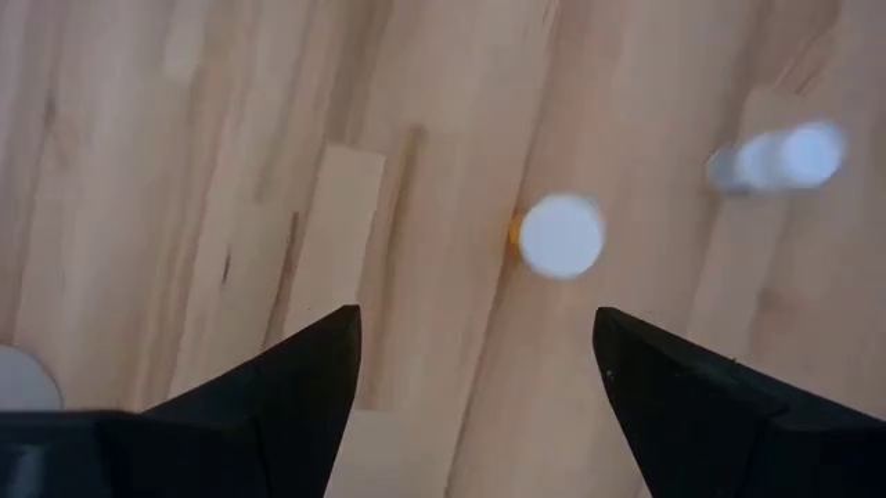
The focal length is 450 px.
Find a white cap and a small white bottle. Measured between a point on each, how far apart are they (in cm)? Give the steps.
White cap: at (561, 228), depth ≈ 24.1 cm
Small white bottle: at (789, 159), depth ≈ 24.2 cm
Offset in the image plane ≈ 13.2 cm
Depth offset = 24.2 − 24.1 = 0.1 cm
Total distance = √(offset in the image plane² + depth offset²) = √(13.2² + 0.1²) = 13.2 cm
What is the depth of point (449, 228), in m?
0.308
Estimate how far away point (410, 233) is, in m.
0.308
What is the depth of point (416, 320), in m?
0.312
